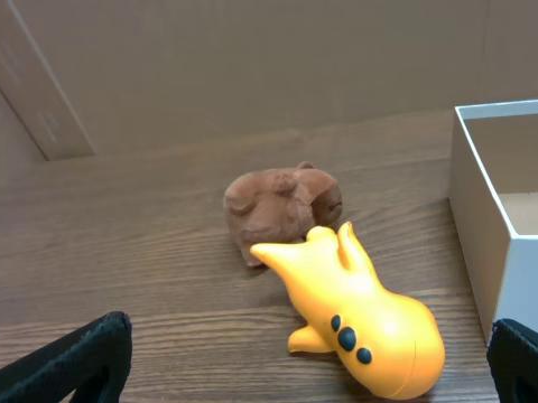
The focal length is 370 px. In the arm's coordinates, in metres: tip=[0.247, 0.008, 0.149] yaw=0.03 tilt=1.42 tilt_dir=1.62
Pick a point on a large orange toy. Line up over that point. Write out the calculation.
Large orange toy: pixel (373, 325)
Going straight down, the gripper lands: below the image
Offset right in the image ~ 0.022 m
Offset up in the image ~ 0.069 m
Image right, in the arm's axes = (cos(yaw), sin(yaw)) = (cos(0.03), sin(0.03)) = (1.000, 0.030)
Image up, in the arm's axes = (-sin(yaw), cos(yaw)) = (-0.030, 1.000)
Move = offset right * image right + offset up * image up = 0.022 * (1.000, 0.030) + 0.069 * (-0.030, 1.000) = (0.020, 0.070) m
New position = tip + move = (0.247, 0.008) + (0.020, 0.070) = (0.267, 0.078) m
Distance to move = sqrt(0.020**2 + 0.070**2) = 0.073 m
Already lined up (within 0.02 m)? 0.073 >= 0.02, so no
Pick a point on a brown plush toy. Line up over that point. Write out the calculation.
Brown plush toy: pixel (284, 200)
Going straight down, the gripper lands: below the image
Offset right in the image ~ -0.039 m
Offset up in the image ~ 0.210 m
Image right, in the arm's axes = (cos(yaw), sin(yaw)) = (cos(0.03), sin(0.03)) = (1.000, 0.030)
Image up, in the arm's axes = (-sin(yaw), cos(yaw)) = (-0.030, 1.000)
Move = offset right * image right + offset up * image up = -0.039 * (1.000, 0.030) + 0.210 * (-0.030, 1.000) = (-0.045, 0.209) m
New position = tip + move = (0.247, 0.008) + (-0.045, 0.209) = (0.202, 0.217) m
Distance to move = sqrt((-0.045)**2 + 0.209**2) = 0.214 m
Already lined up (within 0.02 m)? 0.214 >= 0.02, so no
